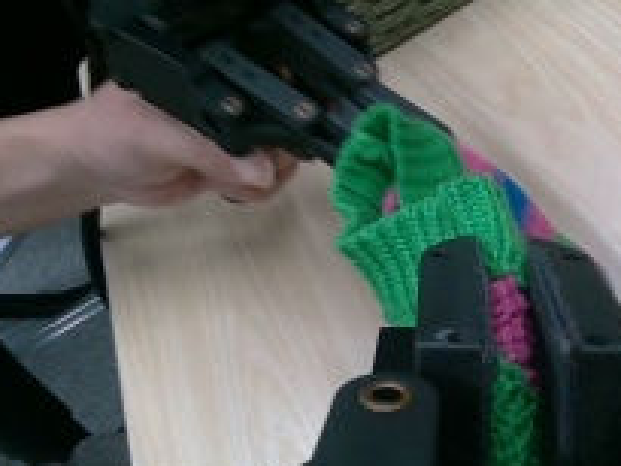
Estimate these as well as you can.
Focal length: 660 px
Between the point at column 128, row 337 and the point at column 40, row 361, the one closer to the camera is the point at column 128, row 337.
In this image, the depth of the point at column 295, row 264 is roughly 33.6 cm.
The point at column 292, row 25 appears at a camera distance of 24.0 cm.
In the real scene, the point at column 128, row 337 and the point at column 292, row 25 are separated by 19.7 cm, point to point.
